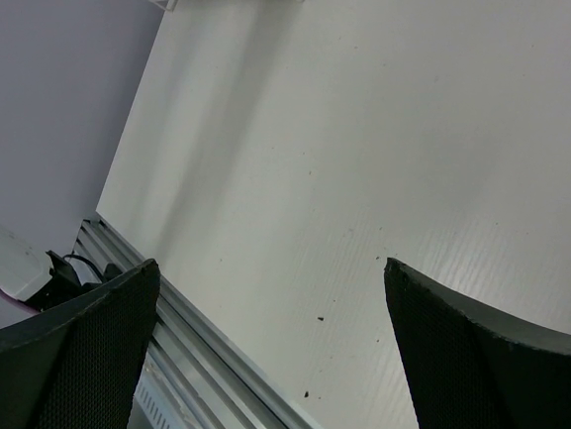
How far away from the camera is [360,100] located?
1.237 ft

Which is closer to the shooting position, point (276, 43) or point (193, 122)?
point (276, 43)

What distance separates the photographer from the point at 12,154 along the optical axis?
2.338 feet

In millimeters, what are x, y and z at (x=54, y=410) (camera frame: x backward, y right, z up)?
(-77, -47, -40)

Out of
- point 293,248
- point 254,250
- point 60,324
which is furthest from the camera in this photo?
point 254,250

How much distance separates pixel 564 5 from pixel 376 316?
26.2 cm

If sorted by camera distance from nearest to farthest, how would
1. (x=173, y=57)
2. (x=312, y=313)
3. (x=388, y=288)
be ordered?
1. (x=388, y=288)
2. (x=312, y=313)
3. (x=173, y=57)

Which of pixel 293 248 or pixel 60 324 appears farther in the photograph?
pixel 293 248

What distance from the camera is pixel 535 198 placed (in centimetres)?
25.8

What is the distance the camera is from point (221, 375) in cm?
43.0

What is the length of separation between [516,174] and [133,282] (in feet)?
0.85

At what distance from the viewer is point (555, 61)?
0.27 metres

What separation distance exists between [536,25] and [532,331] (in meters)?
0.29

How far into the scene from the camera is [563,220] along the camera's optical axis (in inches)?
9.66

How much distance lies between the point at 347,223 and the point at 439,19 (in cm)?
19.5

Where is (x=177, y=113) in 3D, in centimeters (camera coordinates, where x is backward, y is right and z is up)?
(-63.5, -17.9, 16.7)

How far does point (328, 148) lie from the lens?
1.289ft

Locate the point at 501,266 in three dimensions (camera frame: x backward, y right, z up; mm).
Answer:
(-263, 146, -35)

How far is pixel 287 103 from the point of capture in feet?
1.48

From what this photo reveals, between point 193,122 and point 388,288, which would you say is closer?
point 388,288

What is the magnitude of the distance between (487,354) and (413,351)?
0.04 meters

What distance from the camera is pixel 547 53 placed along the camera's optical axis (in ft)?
0.89

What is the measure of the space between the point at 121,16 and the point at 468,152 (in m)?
0.75
